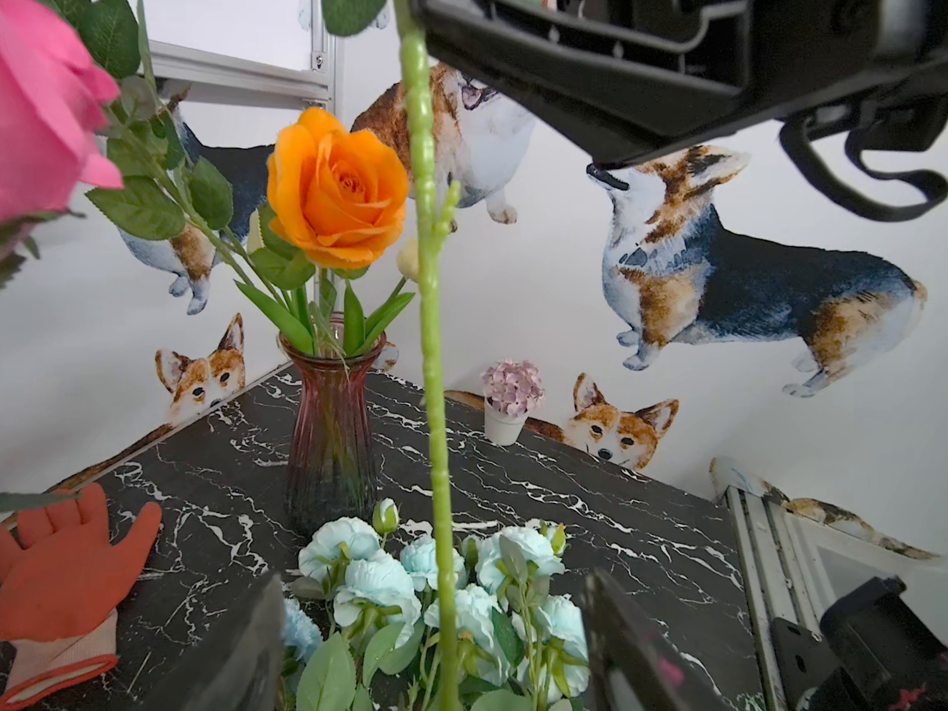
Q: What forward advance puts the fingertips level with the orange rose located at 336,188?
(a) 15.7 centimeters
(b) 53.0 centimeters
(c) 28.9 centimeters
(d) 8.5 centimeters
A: (a)
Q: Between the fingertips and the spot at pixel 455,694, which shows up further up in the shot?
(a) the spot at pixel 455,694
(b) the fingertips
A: (b)
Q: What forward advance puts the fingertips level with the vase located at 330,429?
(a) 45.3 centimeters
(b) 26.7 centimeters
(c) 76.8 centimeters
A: (b)
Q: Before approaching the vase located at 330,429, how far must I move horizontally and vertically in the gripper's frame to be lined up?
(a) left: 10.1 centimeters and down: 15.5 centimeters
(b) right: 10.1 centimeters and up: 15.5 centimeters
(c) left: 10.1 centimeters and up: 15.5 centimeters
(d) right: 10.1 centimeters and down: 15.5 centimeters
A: (a)
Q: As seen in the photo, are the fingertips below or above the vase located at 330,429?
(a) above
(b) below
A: (b)
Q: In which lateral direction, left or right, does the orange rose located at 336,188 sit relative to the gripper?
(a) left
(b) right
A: (a)
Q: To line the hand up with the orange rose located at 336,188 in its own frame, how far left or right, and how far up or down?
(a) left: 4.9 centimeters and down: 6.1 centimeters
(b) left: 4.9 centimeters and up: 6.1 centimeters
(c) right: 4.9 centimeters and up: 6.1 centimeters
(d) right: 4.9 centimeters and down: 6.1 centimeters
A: (b)
